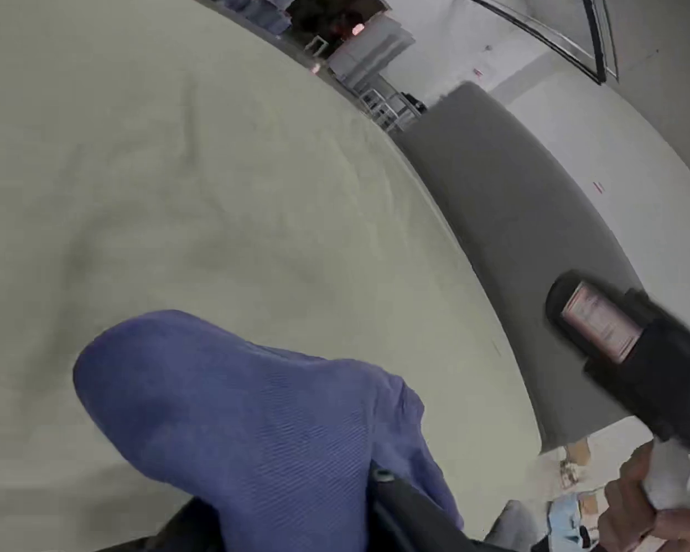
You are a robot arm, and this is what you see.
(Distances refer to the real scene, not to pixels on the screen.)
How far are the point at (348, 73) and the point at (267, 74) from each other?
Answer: roughly 630.7 cm
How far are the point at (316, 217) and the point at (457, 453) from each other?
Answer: roughly 36.1 cm
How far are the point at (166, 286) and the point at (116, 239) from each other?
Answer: roughly 5.0 cm
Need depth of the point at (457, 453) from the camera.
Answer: roughly 35.4 cm
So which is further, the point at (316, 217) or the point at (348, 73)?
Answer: the point at (348, 73)
